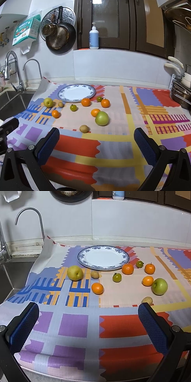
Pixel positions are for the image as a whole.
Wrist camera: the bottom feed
Input: Quick one: is the yellow pear at [75, 272] under 10 centimeters wide?
[A] Yes
[B] No
Output: A
Input: How far from the camera would you say the yellow pear at [75, 272] is?
[A] 54.2 centimeters
[B] 81.8 centimeters
[C] 35.9 centimeters
Output: C
Input: The green apple at [160, 286] and the empty blue-rimmed white plate at [103, 250]: which is further from the camera?
[A] the green apple
[B] the empty blue-rimmed white plate
Output: B
